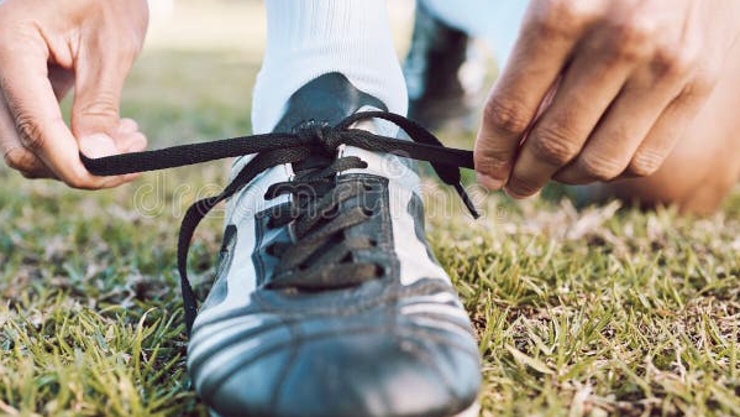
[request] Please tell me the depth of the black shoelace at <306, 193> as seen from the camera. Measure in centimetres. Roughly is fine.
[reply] 45
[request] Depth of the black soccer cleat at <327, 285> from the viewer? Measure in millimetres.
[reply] 399
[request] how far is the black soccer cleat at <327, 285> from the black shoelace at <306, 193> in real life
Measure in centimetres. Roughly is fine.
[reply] 6
